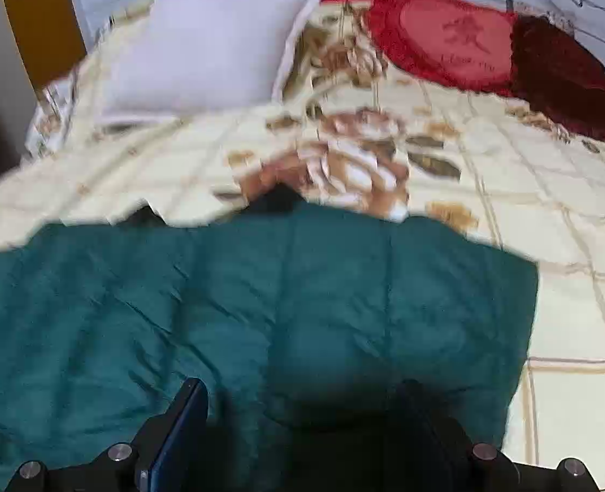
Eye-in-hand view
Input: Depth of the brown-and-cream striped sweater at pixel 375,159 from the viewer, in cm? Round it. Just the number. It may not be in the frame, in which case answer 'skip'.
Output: skip
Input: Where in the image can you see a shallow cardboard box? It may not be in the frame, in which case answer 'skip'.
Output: skip
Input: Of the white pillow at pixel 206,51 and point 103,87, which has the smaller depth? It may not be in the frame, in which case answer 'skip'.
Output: white pillow at pixel 206,51
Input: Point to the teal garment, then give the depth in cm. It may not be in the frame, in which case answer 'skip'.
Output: 238,305, 15 cm
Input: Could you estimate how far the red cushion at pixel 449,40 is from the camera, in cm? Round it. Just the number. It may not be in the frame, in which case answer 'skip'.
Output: 67
